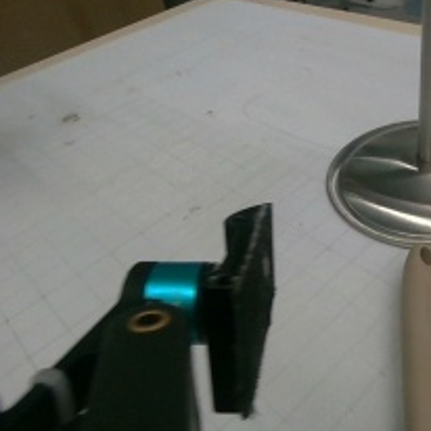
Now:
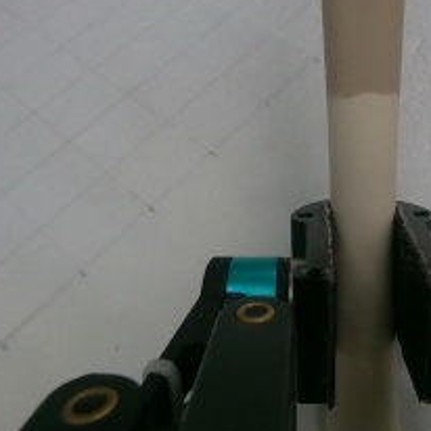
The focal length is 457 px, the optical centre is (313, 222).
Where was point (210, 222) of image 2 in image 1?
out of view
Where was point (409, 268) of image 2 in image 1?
on the gripper
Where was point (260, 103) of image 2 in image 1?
[346, 407]
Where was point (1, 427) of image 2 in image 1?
out of view
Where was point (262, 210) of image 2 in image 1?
out of view
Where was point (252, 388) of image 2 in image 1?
on the gripper
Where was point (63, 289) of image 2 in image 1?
out of view
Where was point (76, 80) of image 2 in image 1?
hidden
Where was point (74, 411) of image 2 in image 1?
on the gripper
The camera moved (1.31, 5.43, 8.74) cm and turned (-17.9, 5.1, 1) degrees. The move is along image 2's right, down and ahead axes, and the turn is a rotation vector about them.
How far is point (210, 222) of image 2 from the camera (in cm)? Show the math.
Same point in image 1: out of view, so can't triangulate
Estimated depth ≈ 12.3 cm
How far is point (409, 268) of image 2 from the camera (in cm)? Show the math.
Same point in image 1: it moves with the camera, so can't triangulate
Estimated depth ≈ 8.1 cm
